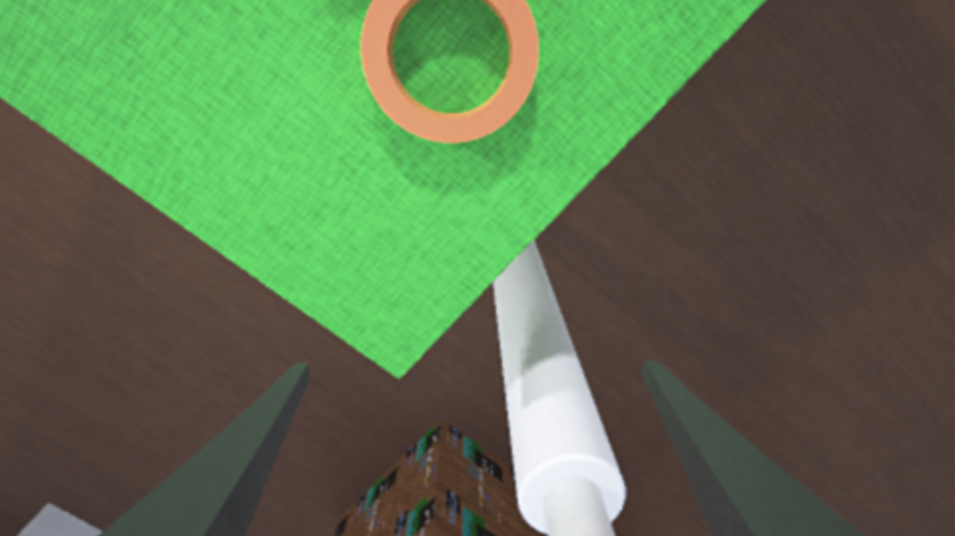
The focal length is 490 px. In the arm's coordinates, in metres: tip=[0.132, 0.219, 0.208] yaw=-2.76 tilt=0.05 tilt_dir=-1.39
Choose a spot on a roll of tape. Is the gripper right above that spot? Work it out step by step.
Roll of tape: at (385, 22)
Going straight down, the gripper lands at: (471, 176)
Error right in the image ≈ -0.050 m
Error up in the image ≈ 0.099 m
Image right, in the arm's axes = (cos(yaw), sin(yaw)) = (cos(-2.76), sin(-2.76)) = (-0.928, -0.372)
Image up, in the arm's axes = (-sin(yaw), cos(yaw)) = (0.372, -0.928)
Move = error right × image right + error up × image up = -0.050 × (-0.928, -0.372) + 0.099 × (0.372, -0.928) = (0.083, -0.073) m
New position = tip + move = (0.132, 0.219) + (0.083, -0.073) = (0.215, 0.146) m
Length of the move = √(0.083² + (-0.073)²) = 0.111 m
Lined up (within 0.02 m)? 0.111 ≥ 0.02, so no
